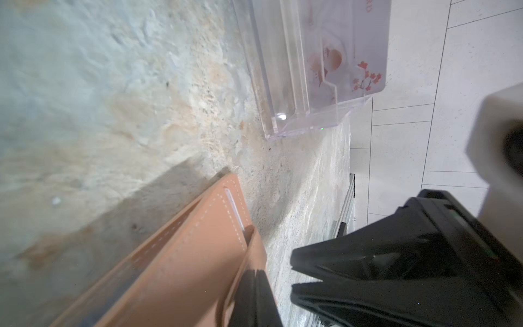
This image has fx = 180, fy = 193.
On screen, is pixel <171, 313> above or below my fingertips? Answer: Below
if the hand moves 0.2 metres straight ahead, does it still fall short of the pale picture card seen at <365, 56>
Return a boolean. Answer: False
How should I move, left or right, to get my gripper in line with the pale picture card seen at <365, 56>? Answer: Right
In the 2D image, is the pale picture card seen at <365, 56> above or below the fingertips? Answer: Above
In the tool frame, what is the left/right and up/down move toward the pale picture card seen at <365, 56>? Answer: 0.077 metres to the right, 0.098 metres up
